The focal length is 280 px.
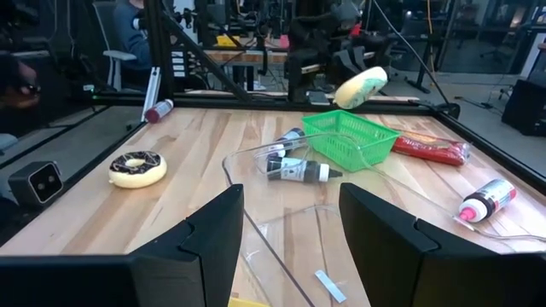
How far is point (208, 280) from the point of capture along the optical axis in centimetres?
6.5

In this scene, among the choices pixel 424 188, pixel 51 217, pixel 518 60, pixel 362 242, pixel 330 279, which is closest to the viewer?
pixel 362 242

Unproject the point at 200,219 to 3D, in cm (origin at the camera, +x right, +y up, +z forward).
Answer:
(-1.9, -1.9, 7.5)

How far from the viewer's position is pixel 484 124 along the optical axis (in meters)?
2.897

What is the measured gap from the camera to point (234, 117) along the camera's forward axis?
0.702 m

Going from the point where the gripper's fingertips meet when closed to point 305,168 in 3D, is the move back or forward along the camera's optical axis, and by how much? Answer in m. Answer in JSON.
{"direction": "forward", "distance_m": 0.323}

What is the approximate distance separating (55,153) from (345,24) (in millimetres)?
2607

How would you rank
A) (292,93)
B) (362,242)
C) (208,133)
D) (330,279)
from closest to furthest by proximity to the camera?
(362,242) → (330,279) → (208,133) → (292,93)

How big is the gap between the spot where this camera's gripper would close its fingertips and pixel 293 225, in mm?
261

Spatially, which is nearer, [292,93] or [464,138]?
[464,138]

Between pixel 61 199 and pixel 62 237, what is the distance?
0.089 m

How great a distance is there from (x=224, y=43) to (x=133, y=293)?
1992mm

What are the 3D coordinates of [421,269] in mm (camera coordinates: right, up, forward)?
(32, -25, 58)

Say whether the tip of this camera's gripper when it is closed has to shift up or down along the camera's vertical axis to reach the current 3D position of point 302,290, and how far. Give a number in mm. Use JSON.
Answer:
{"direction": "down", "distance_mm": 120}

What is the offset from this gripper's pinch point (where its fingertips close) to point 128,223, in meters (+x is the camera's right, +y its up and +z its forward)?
(-0.194, -0.074, 0.245)

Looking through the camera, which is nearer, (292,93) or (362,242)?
(362,242)

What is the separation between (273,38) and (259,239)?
5.552 feet

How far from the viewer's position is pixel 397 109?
2.452ft

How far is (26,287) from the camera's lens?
0.035 metres

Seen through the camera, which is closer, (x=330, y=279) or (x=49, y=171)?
(x=330, y=279)

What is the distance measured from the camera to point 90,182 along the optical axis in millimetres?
428

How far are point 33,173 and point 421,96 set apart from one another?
12.987 feet

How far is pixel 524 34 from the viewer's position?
4.096m

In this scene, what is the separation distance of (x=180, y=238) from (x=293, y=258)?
0.268 meters

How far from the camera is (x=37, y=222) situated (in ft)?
1.145

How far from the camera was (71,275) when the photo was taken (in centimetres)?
3.4

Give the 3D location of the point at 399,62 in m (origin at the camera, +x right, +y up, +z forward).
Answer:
(2.116, 1.453, 4.556)
